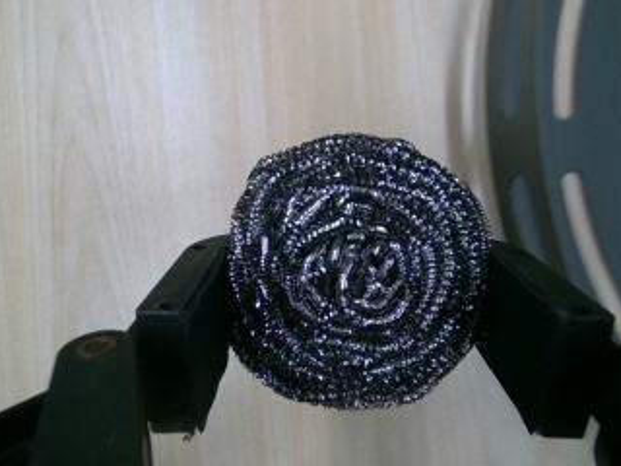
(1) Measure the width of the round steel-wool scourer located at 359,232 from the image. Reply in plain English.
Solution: The round steel-wool scourer located at 359,232 is roughly 4.5 centimeters across.
